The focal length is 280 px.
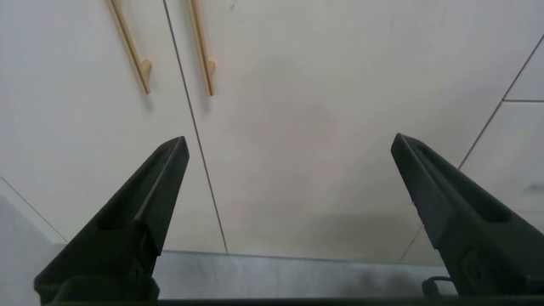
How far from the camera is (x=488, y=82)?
0.315 m

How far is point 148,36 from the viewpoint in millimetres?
305

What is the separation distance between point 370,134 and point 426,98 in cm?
8.1

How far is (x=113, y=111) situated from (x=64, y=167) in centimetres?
18.7

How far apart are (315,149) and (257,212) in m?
0.198

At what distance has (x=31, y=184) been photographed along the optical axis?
0.522m

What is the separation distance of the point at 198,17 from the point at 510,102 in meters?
0.379

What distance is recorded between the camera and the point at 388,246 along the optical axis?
1.934 ft

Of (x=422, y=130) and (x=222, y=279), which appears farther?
(x=222, y=279)

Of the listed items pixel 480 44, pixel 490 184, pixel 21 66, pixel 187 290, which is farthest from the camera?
pixel 187 290

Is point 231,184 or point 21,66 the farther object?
point 231,184

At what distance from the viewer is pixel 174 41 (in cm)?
30.6

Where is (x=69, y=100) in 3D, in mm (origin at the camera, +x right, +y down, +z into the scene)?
(-275, -77, 376)

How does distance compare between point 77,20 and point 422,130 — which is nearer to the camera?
point 77,20

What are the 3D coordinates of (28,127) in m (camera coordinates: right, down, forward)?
(-0.369, -0.046, 0.418)

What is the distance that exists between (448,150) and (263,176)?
0.277 meters

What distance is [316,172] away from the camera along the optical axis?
1.453 ft

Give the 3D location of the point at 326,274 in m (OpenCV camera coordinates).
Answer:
(0.152, 0.316, 0.734)

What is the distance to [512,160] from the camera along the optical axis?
0.399 metres

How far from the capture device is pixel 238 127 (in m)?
0.389

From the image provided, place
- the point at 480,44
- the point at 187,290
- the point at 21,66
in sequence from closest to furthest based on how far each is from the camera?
1. the point at 480,44
2. the point at 21,66
3. the point at 187,290

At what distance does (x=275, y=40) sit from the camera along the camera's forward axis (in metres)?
0.298

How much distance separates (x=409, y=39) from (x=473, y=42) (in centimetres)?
6.7
